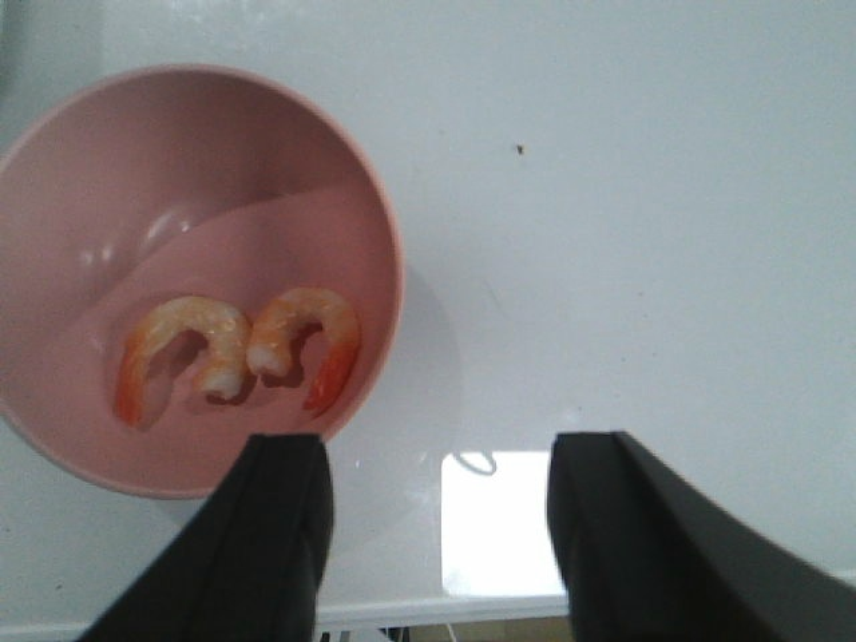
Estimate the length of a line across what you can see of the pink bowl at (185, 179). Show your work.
Real size ≈ 13.5 cm
Edge pixels: (201, 66), (201, 495)
Size in pixels = 495 - 66 = 429 px
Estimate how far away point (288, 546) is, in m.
0.079
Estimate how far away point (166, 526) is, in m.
0.255
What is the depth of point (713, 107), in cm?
29.1
